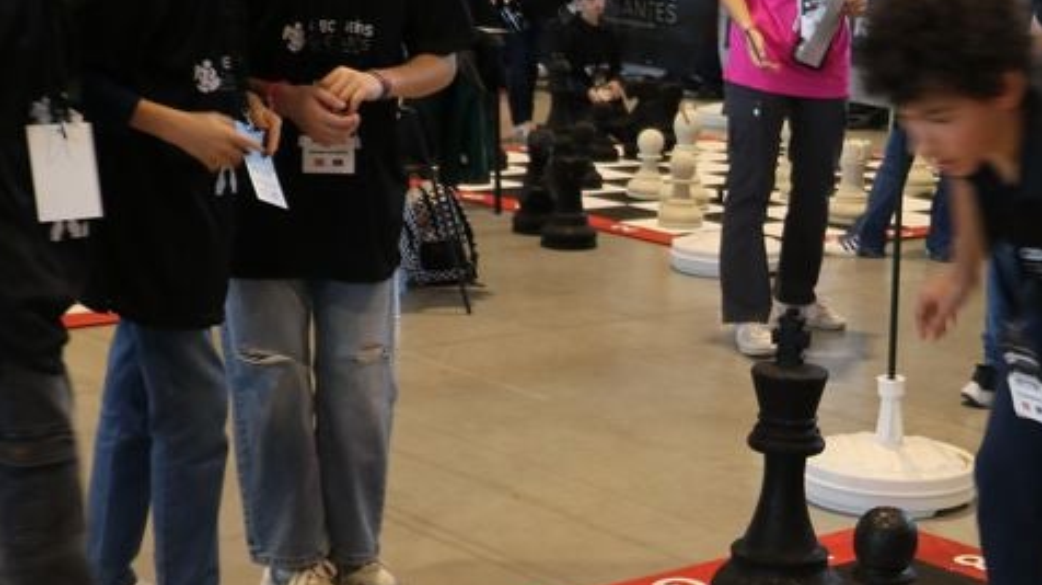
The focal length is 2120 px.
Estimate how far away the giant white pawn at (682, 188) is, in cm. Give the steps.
Opposite edges: (686, 143), (676, 233)
Real size ~ 32.3 cm
Apparent size = sqrt((686 - 676)**2 + (233 - 143)**2) = 91 px
Depth = focal length * real size / apparent size = 2120 * 32.3 / 91 = 752.5 cm
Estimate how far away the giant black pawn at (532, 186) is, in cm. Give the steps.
Opposite edges: (547, 125), (526, 236)
Real size ~ 39.2 cm
Apparent size = sqrt((547 - 526)**2 + (236 - 125)**2) = 113 px
Depth = focal length * real size / apparent size = 2120 * 39.2 / 113 = 735.4 cm
